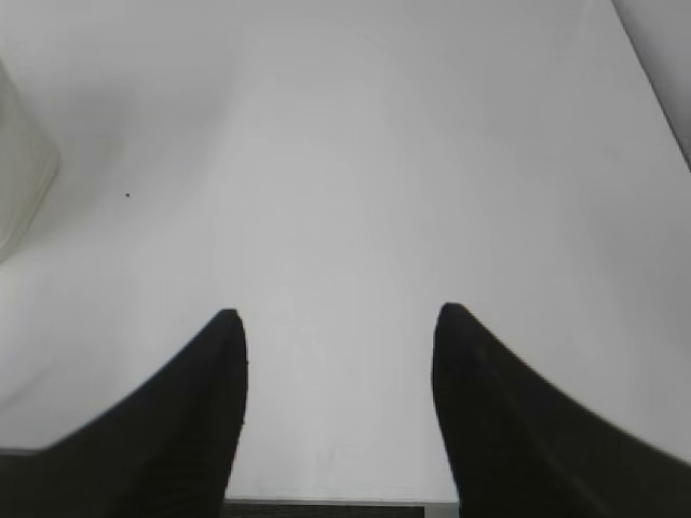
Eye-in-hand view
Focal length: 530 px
The camera sees the surface at (124, 201) at a depth of 419 millimeters.
The camera sees the surface at (204, 494) at a depth of 88 millimeters.
The camera sees the surface at (231, 448) at a depth of 107 millimeters.
The camera sees the surface at (368, 269) at a depth of 384 millimeters.
The camera sees the surface at (31, 93) at a depth of 489 millimeters.
The camera sees the surface at (124, 166) at a depth of 439 millimeters.
The depth of the surface at (460, 87) is 494 millimeters.
